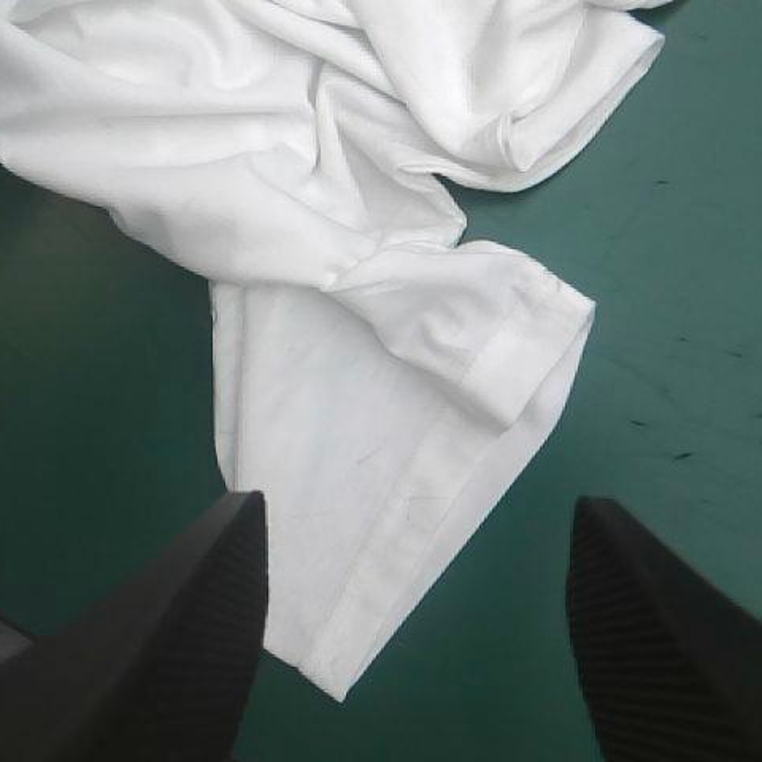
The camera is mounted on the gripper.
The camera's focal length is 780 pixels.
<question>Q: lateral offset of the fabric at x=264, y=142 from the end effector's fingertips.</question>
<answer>2.3 inches to the left</answer>
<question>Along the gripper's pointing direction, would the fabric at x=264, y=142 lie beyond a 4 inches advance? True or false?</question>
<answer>True</answer>
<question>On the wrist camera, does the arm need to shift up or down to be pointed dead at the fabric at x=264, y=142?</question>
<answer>Up</answer>
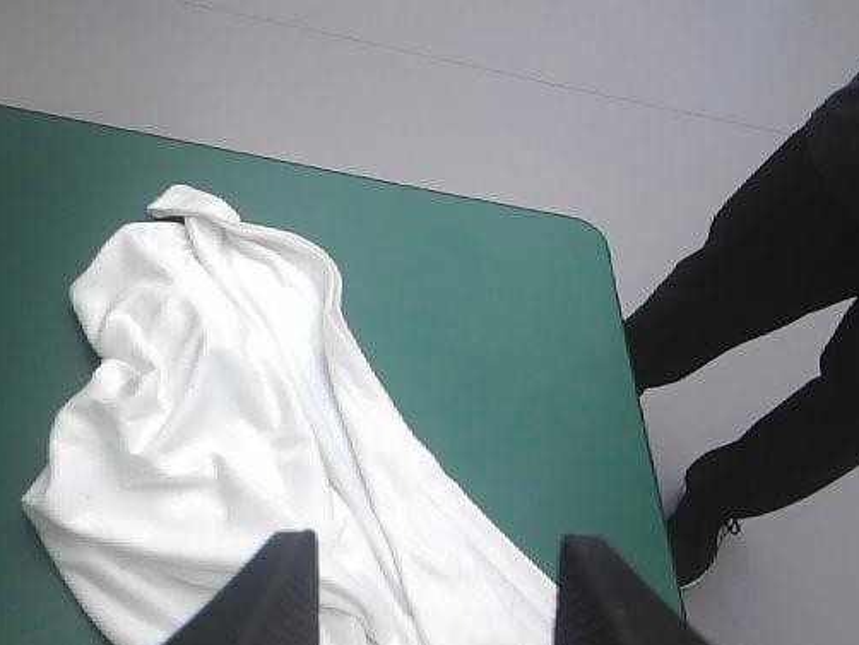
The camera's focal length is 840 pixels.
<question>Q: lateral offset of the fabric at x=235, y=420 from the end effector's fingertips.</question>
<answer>4.9 inches to the left</answer>
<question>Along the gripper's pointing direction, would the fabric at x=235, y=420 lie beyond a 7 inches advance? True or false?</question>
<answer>True</answer>
